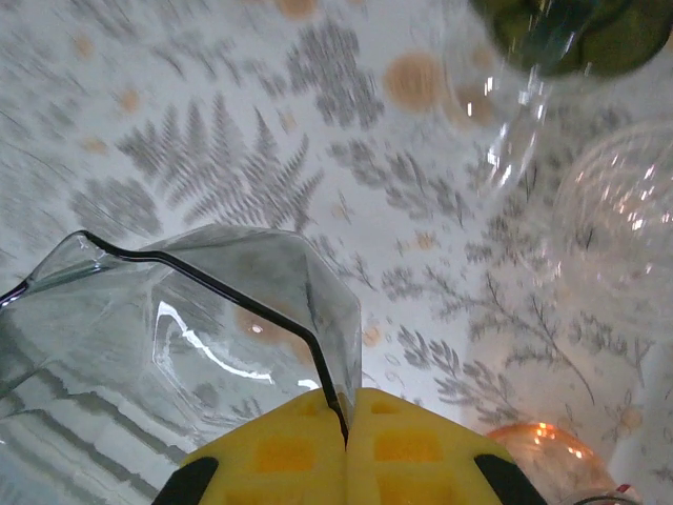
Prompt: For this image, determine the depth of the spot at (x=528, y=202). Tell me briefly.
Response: The spot at (x=528, y=202) is at a depth of 27.6 cm.

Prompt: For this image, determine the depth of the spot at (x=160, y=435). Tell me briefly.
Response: The spot at (x=160, y=435) is at a depth of 30.3 cm.

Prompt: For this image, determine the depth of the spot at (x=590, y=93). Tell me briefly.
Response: The spot at (x=590, y=93) is at a depth of 27.3 cm.

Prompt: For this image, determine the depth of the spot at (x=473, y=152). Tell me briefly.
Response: The spot at (x=473, y=152) is at a depth of 28.1 cm.

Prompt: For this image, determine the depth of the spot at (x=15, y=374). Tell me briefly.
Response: The spot at (x=15, y=374) is at a depth of 30.3 cm.

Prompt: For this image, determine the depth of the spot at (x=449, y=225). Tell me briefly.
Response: The spot at (x=449, y=225) is at a depth of 28.1 cm.

